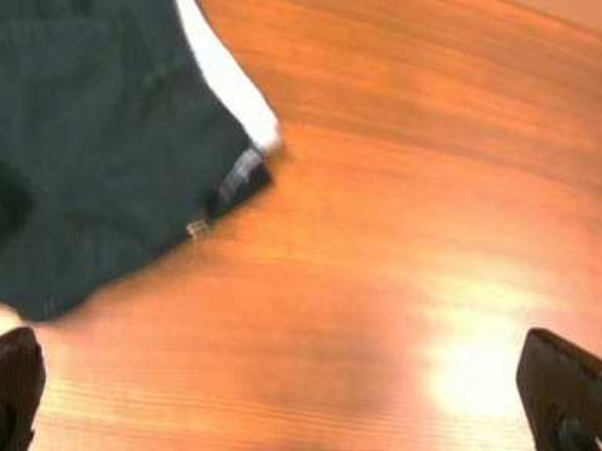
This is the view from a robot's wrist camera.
hand lateral shift for the black garment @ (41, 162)	Left by 17.9 centimeters.
remaining gripper advance to the black garment	26.2 centimeters.
